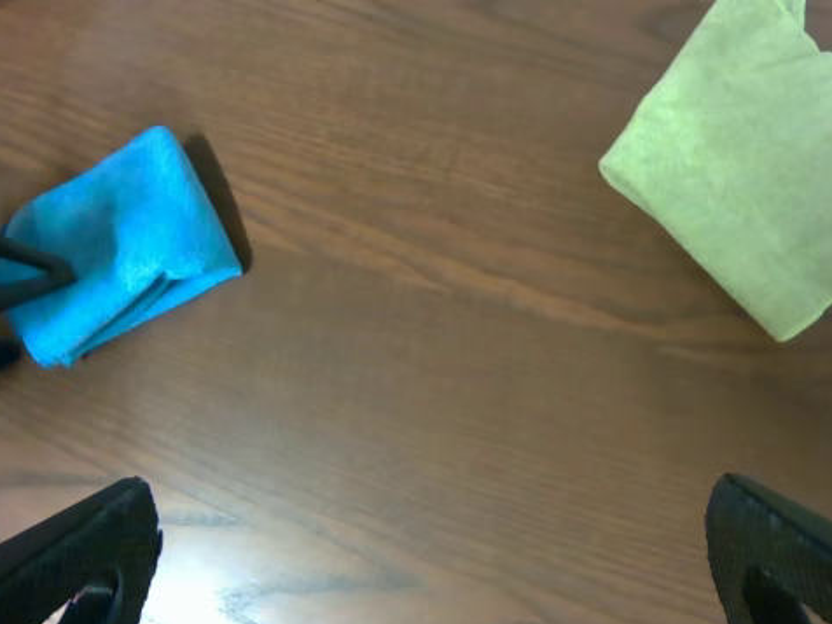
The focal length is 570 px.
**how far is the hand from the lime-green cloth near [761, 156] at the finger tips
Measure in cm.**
Approx. 40.0 cm

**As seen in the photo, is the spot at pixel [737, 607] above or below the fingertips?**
Below

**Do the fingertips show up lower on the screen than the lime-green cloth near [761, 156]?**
Yes

